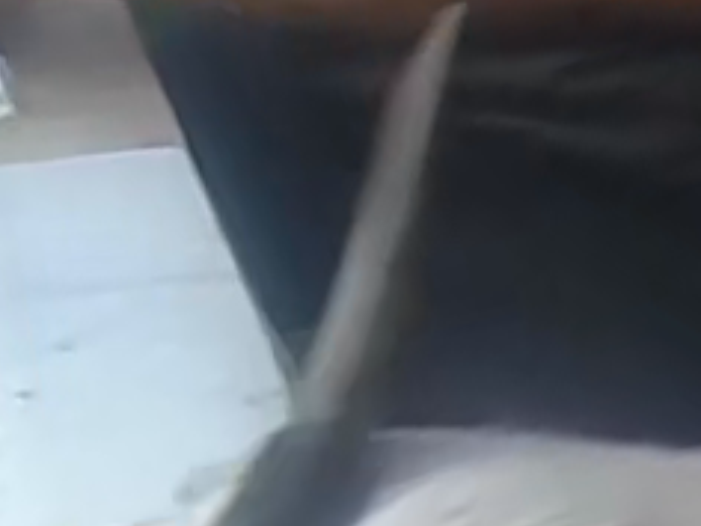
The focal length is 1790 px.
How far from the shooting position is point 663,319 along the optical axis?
0.79m

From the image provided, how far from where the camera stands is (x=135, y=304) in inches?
18.23

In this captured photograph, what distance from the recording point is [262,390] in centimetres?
43.0

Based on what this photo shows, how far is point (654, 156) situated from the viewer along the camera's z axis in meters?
0.78

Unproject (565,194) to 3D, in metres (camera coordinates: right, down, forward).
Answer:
(0.090, -0.029, 0.760)

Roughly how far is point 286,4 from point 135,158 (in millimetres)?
81

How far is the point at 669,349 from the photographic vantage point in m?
0.80

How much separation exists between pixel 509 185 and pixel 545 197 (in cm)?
1.8

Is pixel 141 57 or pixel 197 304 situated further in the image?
pixel 141 57

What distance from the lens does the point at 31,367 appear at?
1.440 ft

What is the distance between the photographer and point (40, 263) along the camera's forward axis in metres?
0.48

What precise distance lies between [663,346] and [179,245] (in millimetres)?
364

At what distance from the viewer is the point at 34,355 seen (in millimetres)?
442

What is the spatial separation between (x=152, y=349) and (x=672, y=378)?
1.324 ft

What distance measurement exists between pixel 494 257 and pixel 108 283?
311mm

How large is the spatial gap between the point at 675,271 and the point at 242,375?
0.39 metres

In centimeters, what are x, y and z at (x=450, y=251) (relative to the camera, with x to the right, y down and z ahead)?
(4.1, -0.5, 74.4)

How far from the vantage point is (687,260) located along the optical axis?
787 mm

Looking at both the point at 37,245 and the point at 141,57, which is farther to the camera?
the point at 141,57

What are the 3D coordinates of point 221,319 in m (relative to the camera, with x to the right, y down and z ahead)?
(-0.033, 0.015, 0.458)
